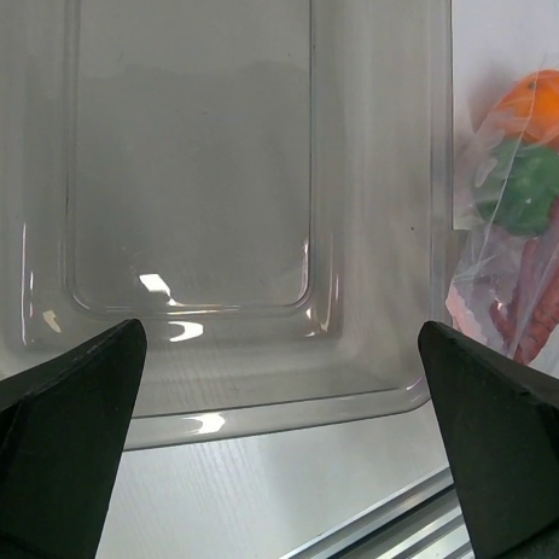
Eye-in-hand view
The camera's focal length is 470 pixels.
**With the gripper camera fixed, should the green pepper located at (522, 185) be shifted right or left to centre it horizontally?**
left

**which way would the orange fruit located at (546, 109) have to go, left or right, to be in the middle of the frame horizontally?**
left

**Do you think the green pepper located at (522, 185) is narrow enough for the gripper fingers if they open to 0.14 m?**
yes

